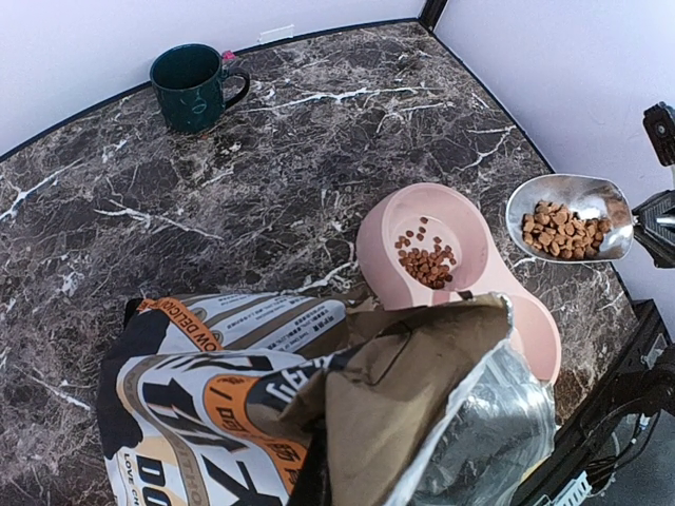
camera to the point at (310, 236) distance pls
~40.9 centimeters
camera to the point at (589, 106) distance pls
~46.1 centimeters
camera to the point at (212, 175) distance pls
~41.5 centimeters
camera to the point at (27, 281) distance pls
~32.8 centimeters
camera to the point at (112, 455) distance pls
~16.9 centimeters
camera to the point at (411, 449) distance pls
~6.1 centimeters
